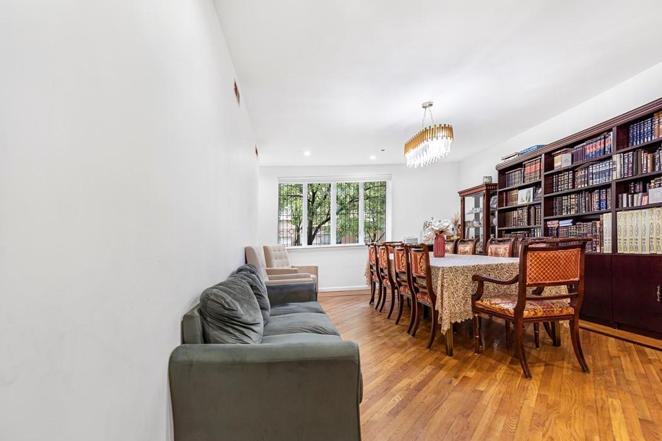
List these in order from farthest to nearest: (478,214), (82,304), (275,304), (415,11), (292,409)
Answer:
(478,214) → (275,304) → (415,11) → (292,409) → (82,304)

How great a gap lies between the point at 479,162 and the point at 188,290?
6043 mm

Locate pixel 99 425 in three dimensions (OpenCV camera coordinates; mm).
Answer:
(-591, 523, 789)

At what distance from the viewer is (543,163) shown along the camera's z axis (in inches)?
166

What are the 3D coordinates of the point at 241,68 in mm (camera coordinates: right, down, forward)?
(-853, -1456, 2946)

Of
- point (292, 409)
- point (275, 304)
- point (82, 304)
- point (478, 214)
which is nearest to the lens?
point (82, 304)

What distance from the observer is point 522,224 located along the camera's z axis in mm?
4600

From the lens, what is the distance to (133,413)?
963 mm

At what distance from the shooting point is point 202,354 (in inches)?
50.3

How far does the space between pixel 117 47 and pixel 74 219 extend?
0.51 metres

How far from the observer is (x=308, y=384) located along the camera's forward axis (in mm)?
1258

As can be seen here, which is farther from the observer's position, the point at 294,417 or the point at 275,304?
the point at 275,304

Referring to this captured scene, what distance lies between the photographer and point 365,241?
698cm

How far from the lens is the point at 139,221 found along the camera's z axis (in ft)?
3.30

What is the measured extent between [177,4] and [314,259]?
5.70 metres

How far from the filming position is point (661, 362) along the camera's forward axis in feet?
8.10

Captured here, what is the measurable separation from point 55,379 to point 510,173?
18.4 feet

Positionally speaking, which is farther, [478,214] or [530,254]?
[478,214]

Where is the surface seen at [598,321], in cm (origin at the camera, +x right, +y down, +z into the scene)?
(301, 113, 353)

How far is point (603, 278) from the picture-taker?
343 cm

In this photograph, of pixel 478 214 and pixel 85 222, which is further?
pixel 478 214

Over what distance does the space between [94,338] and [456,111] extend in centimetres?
432

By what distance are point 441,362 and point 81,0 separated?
289 cm
